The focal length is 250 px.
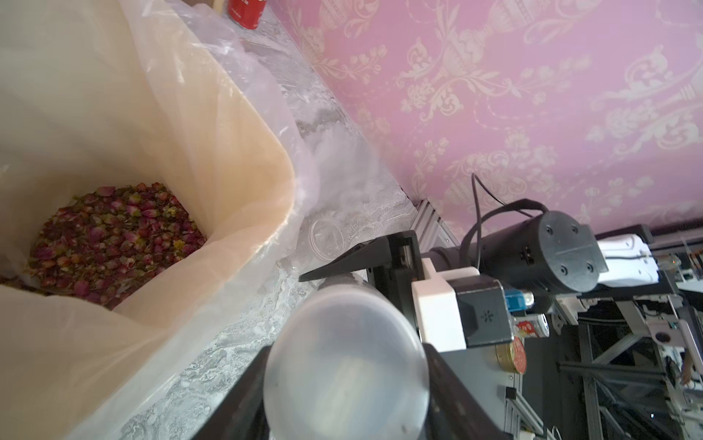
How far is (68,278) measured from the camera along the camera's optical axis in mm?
262

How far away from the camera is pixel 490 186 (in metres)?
0.652

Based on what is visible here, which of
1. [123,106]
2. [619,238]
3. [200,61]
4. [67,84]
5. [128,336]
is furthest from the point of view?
[619,238]

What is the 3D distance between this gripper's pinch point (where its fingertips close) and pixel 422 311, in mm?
56

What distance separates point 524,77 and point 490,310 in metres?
0.558

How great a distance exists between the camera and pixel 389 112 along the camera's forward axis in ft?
2.230

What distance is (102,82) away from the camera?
206 mm

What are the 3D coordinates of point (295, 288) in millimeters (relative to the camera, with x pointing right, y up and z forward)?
(-94, -120, 436)

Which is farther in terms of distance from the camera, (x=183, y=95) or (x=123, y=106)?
(x=123, y=106)

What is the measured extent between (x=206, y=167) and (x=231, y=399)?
0.657ft

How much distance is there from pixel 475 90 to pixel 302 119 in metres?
0.396

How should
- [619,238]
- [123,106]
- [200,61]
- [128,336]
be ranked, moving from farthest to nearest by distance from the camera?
[619,238], [123,106], [200,61], [128,336]

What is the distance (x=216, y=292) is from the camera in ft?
0.420

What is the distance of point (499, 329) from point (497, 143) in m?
0.580

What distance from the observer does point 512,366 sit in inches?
27.62

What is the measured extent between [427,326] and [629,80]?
0.605m

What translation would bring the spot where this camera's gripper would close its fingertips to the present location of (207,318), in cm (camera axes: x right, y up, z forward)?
(-7.2, 0.2, 3.0)

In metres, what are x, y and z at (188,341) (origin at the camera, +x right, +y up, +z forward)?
(-0.078, -0.057, 0.120)

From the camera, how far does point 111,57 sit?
0.194 metres

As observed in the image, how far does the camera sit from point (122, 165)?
284 millimetres

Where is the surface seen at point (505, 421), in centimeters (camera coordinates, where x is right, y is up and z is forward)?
(41.8, -51.3, 65.9)

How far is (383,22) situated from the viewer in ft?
1.871

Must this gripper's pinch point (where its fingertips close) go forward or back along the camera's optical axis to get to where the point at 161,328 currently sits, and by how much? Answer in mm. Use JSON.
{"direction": "forward", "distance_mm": 18}

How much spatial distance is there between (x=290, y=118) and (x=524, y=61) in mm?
534

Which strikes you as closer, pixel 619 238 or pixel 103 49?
pixel 103 49

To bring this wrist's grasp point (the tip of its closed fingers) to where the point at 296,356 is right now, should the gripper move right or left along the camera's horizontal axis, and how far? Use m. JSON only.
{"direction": "left", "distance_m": 0.017}
